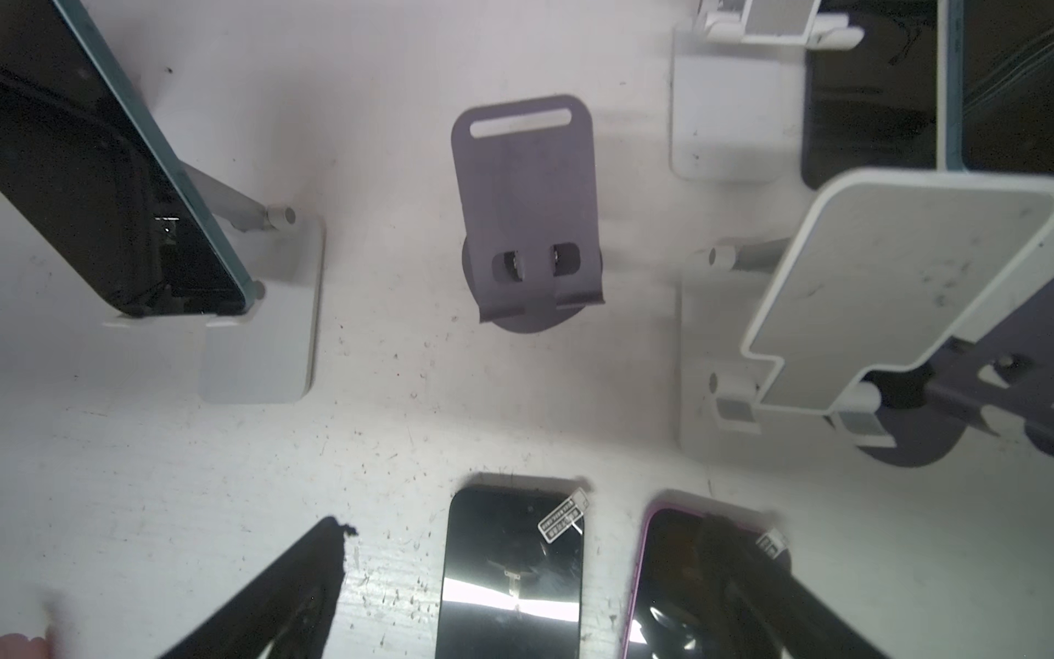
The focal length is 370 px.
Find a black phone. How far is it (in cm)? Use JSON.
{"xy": [510, 605], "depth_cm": 19.4}
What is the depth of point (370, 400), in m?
0.22
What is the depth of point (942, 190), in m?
0.10
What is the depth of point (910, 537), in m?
0.19
